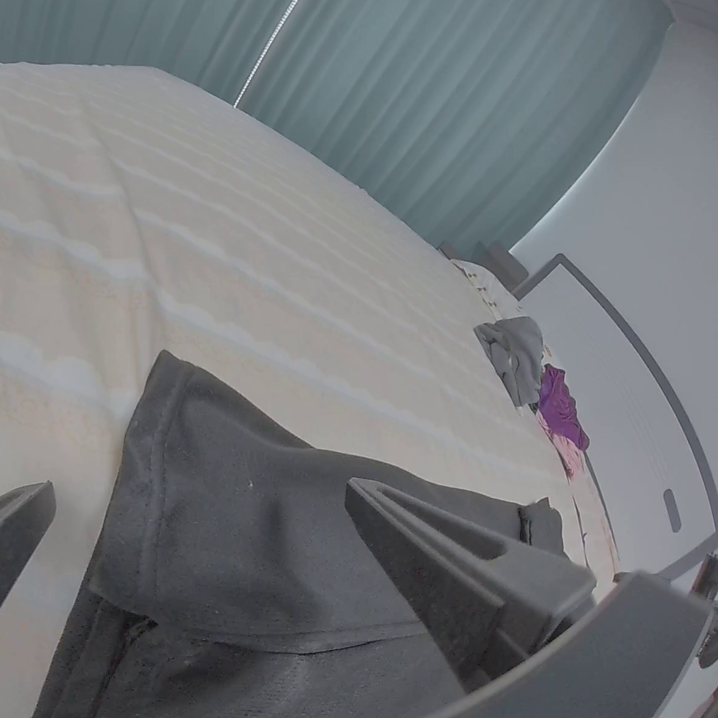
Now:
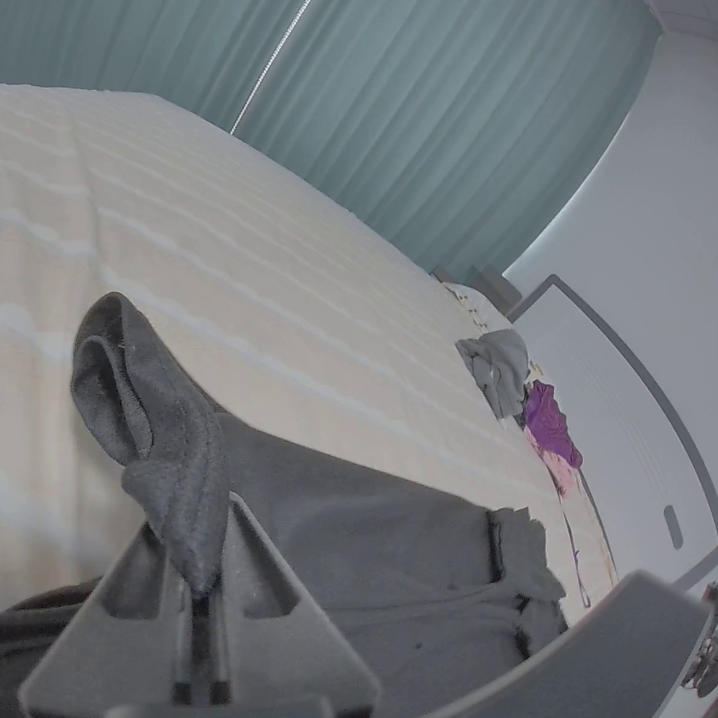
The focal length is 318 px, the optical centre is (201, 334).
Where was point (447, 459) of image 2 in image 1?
[483, 460]
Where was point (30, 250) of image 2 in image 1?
[73, 278]
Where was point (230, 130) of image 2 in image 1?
[235, 103]
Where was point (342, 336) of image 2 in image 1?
[388, 341]
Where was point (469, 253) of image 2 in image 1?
[476, 229]
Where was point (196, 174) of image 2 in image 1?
[220, 159]
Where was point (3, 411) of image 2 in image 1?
[91, 505]
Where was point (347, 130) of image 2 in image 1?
[355, 103]
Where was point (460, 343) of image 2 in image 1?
[478, 329]
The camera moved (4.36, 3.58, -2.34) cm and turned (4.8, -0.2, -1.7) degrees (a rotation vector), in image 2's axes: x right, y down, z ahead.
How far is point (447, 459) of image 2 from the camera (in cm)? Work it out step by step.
Same point in image 1: (483, 460)
Lens distortion: too large to triangulate
Estimated depth ≈ 26.6 cm
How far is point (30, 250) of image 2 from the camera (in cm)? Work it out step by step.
Same point in image 1: (73, 278)
Lens distortion: too large to triangulate
Estimated depth ≈ 18.8 cm
